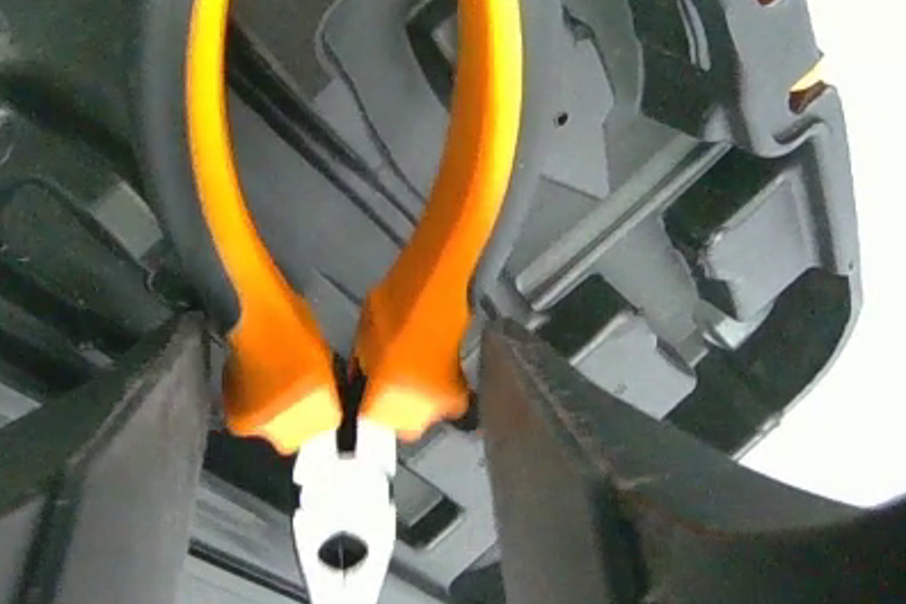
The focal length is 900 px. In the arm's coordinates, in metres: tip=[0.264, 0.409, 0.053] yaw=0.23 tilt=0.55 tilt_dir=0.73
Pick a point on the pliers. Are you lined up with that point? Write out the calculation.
Pliers: pixel (328, 410)
Spot straight below the gripper: (340, 328)
Gap right in the image ≈ -0.009 m
Gap up in the image ≈ -0.003 m
Image right, in the arm's axes = (cos(yaw), sin(yaw)) = (cos(0.23), sin(0.23)) = (0.974, 0.228)
Image up, in the arm's axes = (-sin(yaw), cos(yaw)) = (-0.228, 0.974)
Move = gap right × image right + gap up × image up = -0.009 × (0.974, 0.228) + (-0.003) × (-0.228, 0.974) = (-0.008, -0.005) m
Target = tip + move = (0.264, 0.409) + (-0.008, -0.005) = (0.256, 0.404) m
Distance to move = √((-0.008)² + (-0.005)²) = 0.009 m
Lined up (within 0.02 m)? 0.009 < 0.02, so yes
